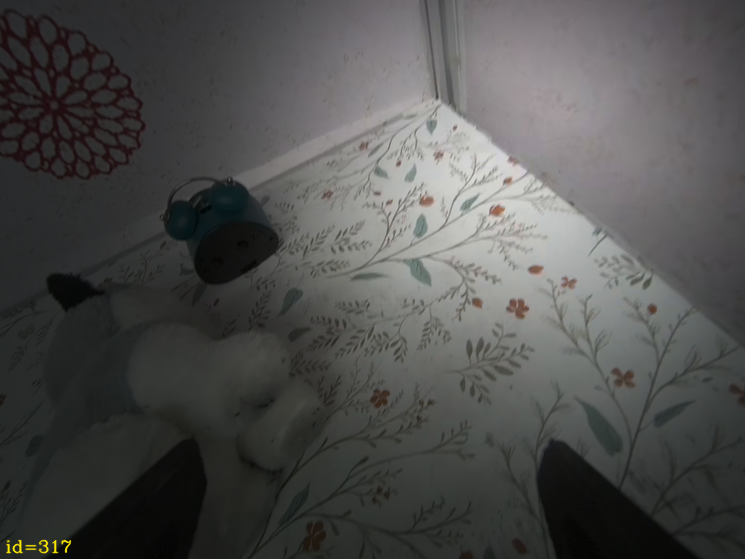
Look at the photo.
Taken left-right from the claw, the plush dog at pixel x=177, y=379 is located 106mm left.
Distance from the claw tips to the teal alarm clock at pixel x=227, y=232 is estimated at 291mm.
